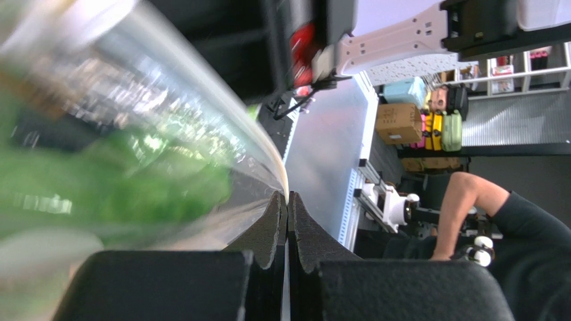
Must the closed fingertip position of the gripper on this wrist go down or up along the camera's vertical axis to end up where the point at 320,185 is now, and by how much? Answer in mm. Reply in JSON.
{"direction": "down", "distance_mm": 39}

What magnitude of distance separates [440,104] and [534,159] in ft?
4.160

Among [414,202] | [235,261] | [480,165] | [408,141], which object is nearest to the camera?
[235,261]

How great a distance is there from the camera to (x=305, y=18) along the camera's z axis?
0.283 feet

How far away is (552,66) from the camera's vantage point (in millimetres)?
3379

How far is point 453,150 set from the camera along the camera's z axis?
12.382 ft

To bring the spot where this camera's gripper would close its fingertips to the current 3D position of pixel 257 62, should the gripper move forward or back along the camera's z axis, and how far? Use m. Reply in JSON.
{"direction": "back", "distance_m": 0.060}

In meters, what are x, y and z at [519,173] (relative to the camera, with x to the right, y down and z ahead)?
(2.819, 0.120, 3.512)

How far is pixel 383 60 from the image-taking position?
45.2 cm

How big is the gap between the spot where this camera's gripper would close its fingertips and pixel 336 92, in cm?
73.8

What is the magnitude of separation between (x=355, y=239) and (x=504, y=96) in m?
4.154

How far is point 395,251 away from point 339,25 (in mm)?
939

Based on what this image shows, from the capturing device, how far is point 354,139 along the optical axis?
947 millimetres

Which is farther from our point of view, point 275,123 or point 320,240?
point 275,123

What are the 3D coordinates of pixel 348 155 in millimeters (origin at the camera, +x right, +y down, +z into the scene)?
(184, -25, 906)

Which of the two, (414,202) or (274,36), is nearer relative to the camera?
(274,36)

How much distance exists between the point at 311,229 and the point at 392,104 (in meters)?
3.639

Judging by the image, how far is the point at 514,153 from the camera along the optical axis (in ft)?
11.699

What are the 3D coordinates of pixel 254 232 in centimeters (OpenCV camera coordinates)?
(-1.1, 2.2, 9.3)

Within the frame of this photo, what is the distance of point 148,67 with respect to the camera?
9.3 centimetres

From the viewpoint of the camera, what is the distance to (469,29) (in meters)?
0.353

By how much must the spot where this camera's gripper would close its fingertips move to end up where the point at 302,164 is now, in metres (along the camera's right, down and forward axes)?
(0.032, -0.017, 0.538)

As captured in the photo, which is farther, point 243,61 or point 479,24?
point 479,24

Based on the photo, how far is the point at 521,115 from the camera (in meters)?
3.732

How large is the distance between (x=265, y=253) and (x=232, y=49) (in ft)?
0.198

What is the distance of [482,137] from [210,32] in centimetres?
451.7

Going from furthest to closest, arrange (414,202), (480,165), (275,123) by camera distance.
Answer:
1. (480,165)
2. (414,202)
3. (275,123)
